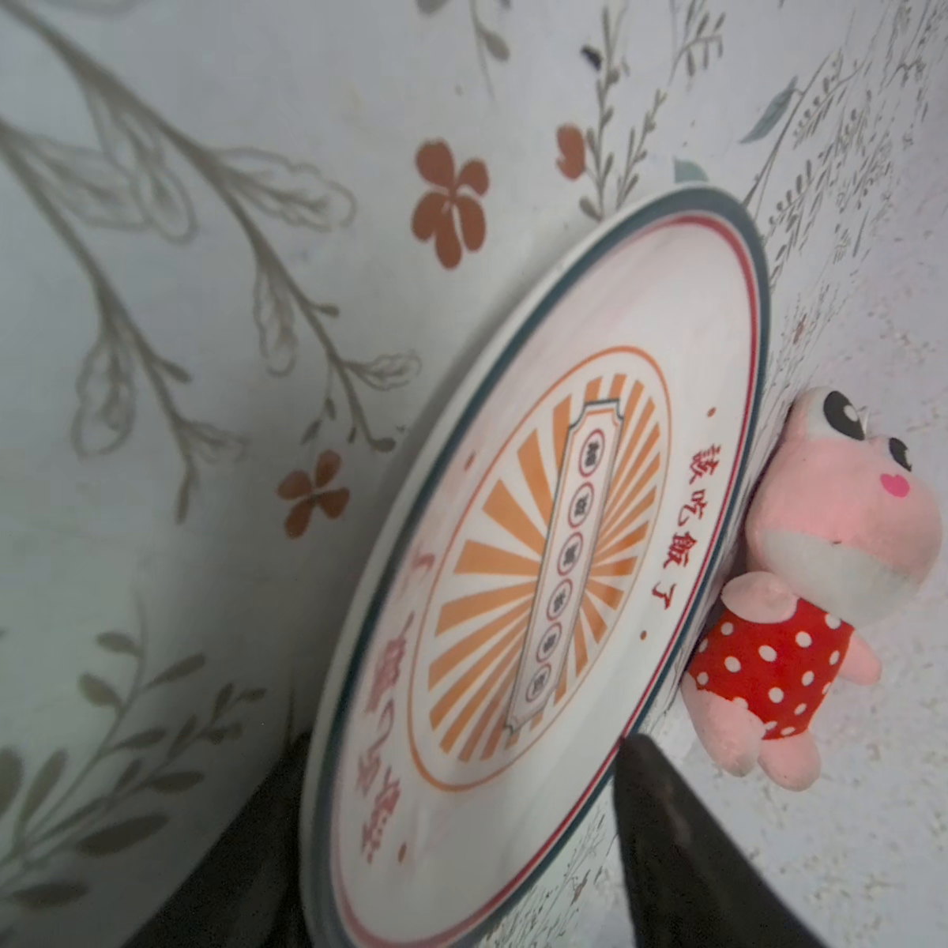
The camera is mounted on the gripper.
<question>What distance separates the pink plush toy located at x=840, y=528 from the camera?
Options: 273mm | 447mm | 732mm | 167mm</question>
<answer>273mm</answer>
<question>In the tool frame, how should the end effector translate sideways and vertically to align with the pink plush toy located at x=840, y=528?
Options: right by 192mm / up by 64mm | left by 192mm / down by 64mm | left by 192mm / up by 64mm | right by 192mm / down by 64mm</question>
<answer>right by 192mm / down by 64mm</answer>
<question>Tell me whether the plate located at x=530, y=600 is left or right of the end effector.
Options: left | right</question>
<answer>right</answer>
